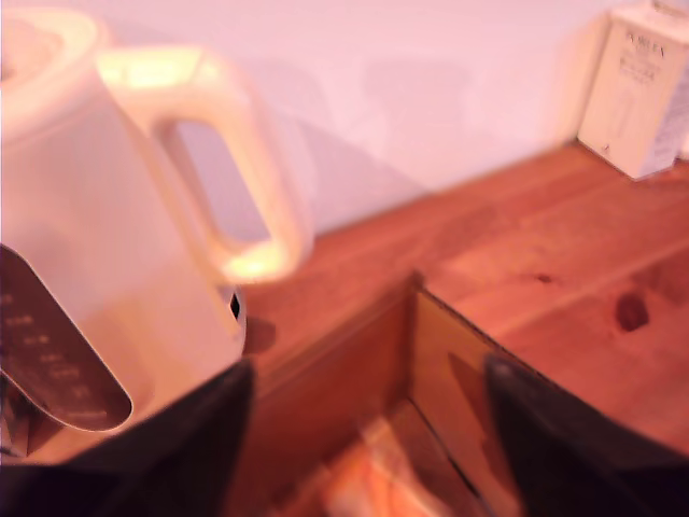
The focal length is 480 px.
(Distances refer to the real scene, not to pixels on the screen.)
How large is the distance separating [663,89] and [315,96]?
1.066ft

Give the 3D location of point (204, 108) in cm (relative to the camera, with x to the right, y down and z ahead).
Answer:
(-6.1, -6.6, 20.8)

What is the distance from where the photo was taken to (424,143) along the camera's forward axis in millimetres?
481

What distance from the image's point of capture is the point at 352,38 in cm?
37.6

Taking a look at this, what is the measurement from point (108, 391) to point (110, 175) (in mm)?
140

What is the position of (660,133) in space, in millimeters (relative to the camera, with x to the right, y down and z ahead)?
(309, -128, 483)

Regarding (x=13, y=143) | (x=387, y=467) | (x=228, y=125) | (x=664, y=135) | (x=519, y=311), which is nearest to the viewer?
(x=13, y=143)

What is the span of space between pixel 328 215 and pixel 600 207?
0.277 m

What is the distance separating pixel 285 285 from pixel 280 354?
0.076 meters

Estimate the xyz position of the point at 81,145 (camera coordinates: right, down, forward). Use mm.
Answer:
(-108, -47, 198)

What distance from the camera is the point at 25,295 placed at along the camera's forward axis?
0.222m

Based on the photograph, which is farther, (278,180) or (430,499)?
(430,499)

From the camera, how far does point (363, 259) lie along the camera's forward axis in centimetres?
47.6

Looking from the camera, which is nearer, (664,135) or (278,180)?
(278,180)

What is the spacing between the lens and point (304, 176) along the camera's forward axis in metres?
0.446

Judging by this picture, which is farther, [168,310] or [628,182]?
[628,182]

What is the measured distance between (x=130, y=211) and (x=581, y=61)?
469 millimetres

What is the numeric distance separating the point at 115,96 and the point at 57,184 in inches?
1.71

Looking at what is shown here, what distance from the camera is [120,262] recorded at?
241 mm

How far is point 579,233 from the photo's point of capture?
0.477m

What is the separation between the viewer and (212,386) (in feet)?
0.360

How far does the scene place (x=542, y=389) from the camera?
0.104m

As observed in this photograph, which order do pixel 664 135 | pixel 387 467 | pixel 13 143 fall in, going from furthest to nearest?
pixel 664 135
pixel 387 467
pixel 13 143
